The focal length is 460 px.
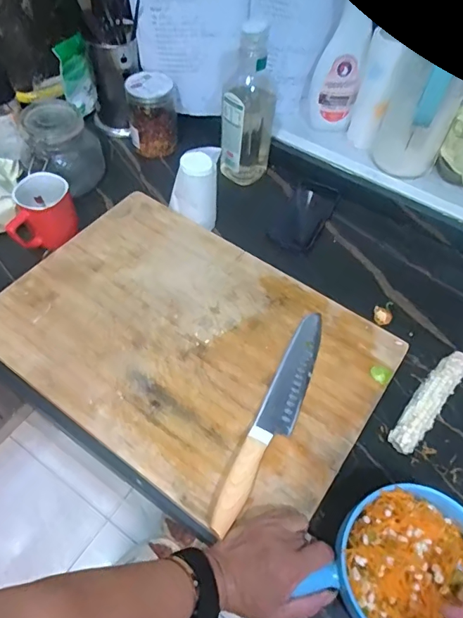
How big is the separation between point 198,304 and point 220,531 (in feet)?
0.946

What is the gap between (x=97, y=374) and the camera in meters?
0.566

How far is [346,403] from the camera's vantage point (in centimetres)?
55.7

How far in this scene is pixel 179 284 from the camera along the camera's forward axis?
650 mm

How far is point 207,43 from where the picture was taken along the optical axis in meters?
0.753

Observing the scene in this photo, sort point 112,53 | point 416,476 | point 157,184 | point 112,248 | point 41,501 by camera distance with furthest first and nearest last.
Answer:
point 41,501
point 157,184
point 112,53
point 112,248
point 416,476

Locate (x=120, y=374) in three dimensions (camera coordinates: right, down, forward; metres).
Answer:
(-0.137, 0.082, 0.568)

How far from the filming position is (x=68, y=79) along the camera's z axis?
2.620 ft

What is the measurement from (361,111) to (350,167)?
0.093m

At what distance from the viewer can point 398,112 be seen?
2.277 ft

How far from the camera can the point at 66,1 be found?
76.1cm

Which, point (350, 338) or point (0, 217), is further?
point (0, 217)

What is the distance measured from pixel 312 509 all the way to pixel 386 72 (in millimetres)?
624

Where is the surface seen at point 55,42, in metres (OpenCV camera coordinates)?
(-0.304, -0.461, 0.794)

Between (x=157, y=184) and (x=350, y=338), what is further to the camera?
(x=157, y=184)

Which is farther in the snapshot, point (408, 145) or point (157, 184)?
point (157, 184)

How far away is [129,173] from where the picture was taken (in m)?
0.799

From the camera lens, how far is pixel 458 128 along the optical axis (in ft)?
2.280

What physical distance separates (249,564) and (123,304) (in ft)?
1.155

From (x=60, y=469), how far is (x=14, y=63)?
0.971 m

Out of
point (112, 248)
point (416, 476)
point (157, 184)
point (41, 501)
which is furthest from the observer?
point (41, 501)

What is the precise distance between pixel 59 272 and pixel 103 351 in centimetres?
14.4

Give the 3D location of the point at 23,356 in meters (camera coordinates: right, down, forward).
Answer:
(-0.260, 0.059, 0.574)
